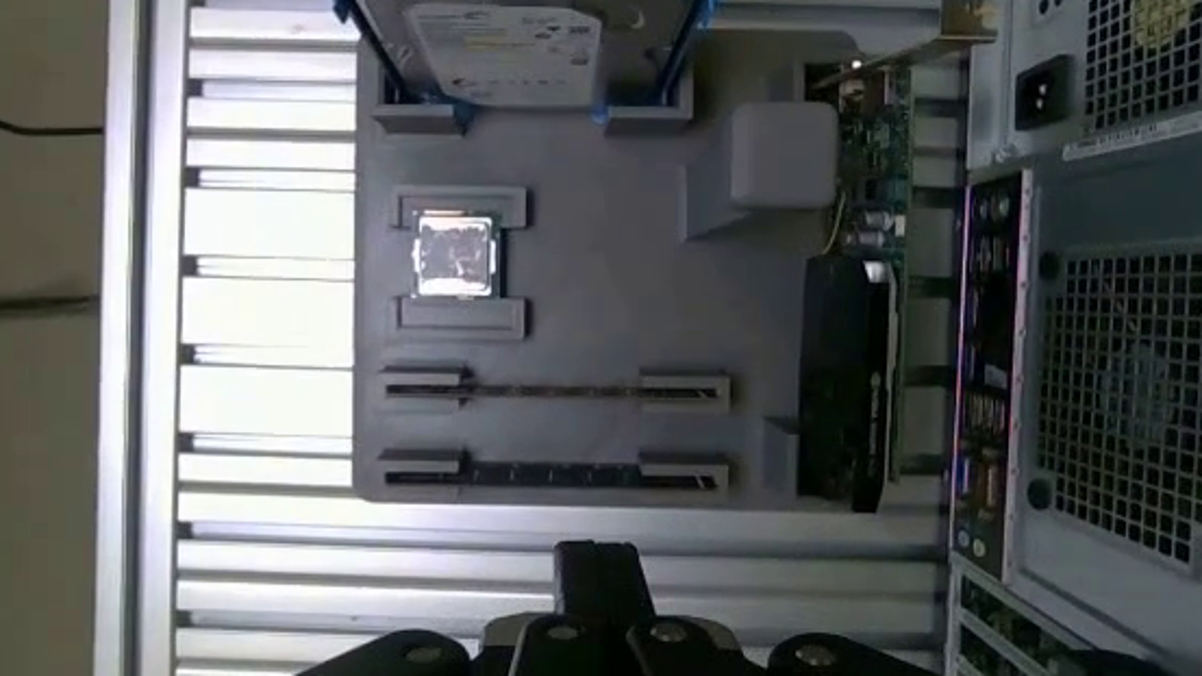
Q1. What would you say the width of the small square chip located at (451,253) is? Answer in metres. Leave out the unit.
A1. 0.034

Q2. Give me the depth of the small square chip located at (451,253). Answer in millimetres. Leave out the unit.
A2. 360

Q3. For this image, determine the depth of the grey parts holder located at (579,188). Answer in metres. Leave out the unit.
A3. 0.370

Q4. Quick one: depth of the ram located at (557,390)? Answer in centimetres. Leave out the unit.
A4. 37.0

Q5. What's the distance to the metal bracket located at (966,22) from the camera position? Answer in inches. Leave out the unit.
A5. 9.8

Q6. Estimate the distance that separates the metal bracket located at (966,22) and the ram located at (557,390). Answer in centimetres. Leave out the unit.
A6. 20.6

